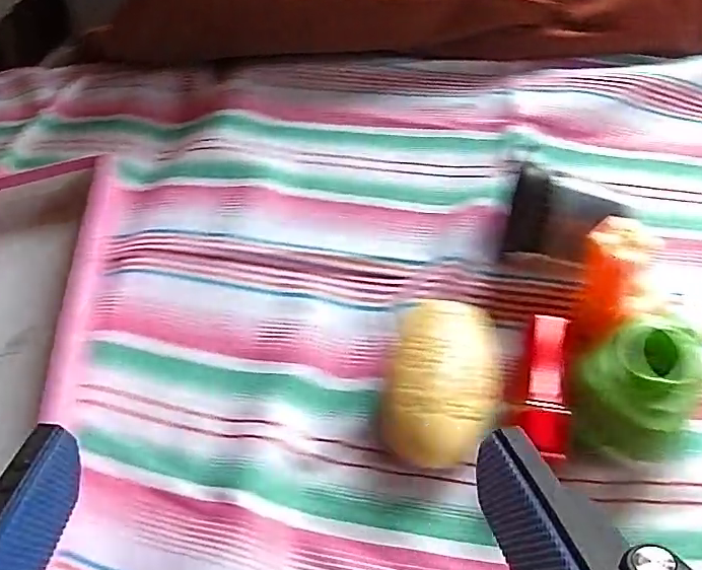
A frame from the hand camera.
[request] Find the red block. Give the pixel, then the depth in inches. (Use unknown if it's out of view.)
[reply] (x=546, y=385), 9.3 inches
[request] Camera distance of pixel (x=342, y=141)? Give it in inches.
[reply] roughly 14.9 inches
[request] What's the camera's distance to the black-lidded jar? Give it in inches. (Use unknown if it's out of view.)
[reply] roughly 10.7 inches
